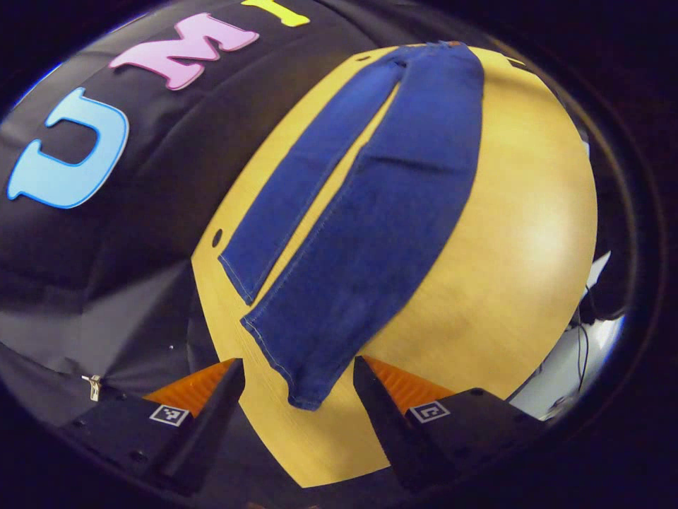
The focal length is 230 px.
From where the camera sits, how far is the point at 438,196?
0.709ft

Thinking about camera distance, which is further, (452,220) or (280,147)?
(280,147)

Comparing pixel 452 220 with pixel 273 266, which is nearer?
pixel 452 220

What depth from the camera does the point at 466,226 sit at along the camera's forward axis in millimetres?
191

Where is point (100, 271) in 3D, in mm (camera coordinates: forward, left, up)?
(345, 626, -49)

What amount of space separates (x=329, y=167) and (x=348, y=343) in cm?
28.9

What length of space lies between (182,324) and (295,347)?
20.46 inches

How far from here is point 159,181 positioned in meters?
0.40

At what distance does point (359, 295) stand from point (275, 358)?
0.466 ft

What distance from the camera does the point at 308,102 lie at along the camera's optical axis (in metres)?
0.54

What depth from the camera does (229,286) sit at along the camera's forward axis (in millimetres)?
395

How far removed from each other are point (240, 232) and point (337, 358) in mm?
357

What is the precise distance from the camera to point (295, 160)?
42.1cm

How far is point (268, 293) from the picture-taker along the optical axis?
305 mm

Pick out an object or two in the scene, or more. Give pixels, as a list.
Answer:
- wooden table (515, 241)

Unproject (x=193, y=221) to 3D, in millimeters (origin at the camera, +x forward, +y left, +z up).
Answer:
(556, 419, 115)

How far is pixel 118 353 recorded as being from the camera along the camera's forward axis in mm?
330

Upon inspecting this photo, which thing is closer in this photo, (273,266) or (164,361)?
(273,266)
